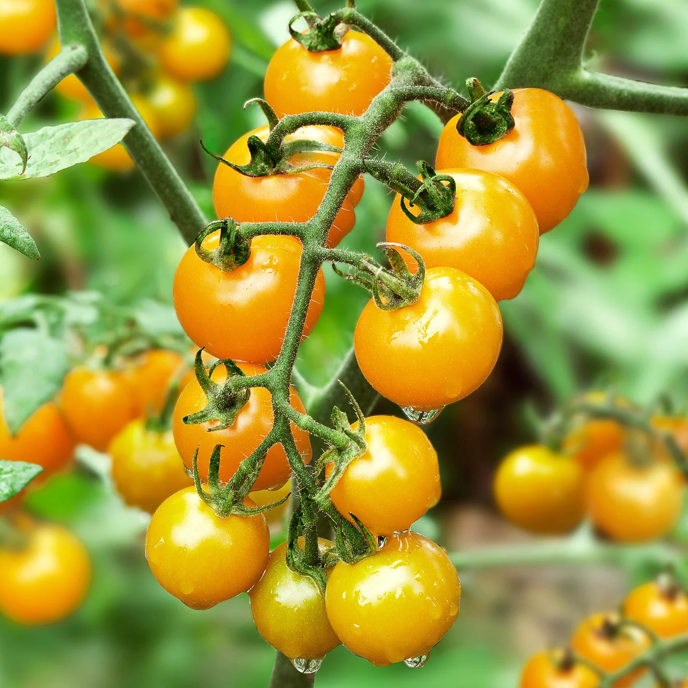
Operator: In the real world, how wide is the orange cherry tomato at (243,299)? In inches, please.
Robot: It's about 1.1 inches across.
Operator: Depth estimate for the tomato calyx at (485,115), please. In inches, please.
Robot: The tomato calyx at (485,115) sits about 9.8 inches away.
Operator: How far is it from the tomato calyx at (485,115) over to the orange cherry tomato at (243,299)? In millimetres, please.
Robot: It comes to 60 millimetres.
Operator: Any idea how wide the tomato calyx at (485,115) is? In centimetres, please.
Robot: It's about 1.1 centimetres across.
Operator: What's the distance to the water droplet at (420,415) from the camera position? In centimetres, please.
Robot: 25.6 centimetres from the camera.
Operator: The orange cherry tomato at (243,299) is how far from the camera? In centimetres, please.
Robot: I'd estimate 23.9 centimetres.
